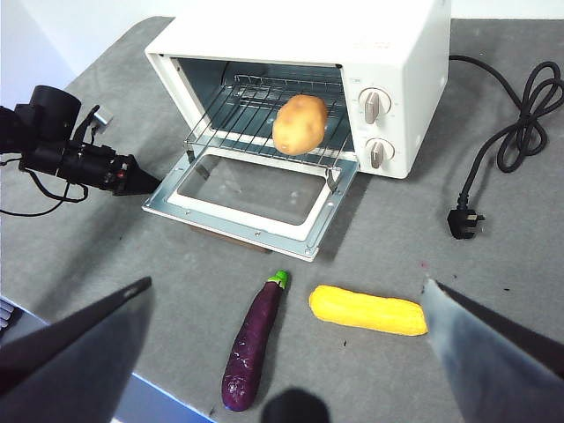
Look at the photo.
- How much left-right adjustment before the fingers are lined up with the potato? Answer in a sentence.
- To line the gripper up with the potato, it needs to move 13 millimeters to the right.
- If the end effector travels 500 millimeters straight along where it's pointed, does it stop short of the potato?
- no
